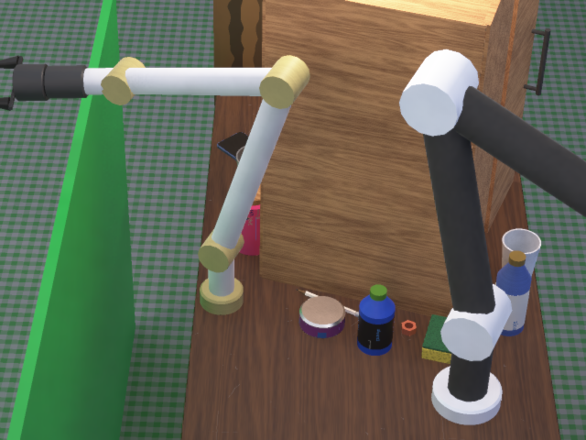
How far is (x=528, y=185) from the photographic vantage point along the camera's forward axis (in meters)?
4.51

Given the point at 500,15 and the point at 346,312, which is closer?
the point at 500,15

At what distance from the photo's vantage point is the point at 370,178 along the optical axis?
270.2 cm

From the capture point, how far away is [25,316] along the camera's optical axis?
4.04m

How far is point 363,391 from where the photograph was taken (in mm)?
2707

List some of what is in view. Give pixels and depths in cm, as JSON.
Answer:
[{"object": "can", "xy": [321, 317], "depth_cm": 280.0}]

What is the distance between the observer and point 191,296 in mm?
4111

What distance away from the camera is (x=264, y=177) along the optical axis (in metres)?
2.77

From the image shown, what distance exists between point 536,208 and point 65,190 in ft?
6.48

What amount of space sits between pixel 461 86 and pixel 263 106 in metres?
0.39

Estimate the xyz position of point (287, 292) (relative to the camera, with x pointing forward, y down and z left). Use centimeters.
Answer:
(290.2, 13.8, 1.0)

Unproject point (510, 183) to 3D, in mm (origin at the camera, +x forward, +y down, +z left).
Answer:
(3155, -75, -448)

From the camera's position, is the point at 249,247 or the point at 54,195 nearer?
the point at 249,247

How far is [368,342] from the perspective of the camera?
275.9 cm

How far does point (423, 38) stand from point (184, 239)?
1.91 meters

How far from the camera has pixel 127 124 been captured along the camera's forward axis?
15.438 ft

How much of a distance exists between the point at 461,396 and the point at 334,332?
0.933 ft
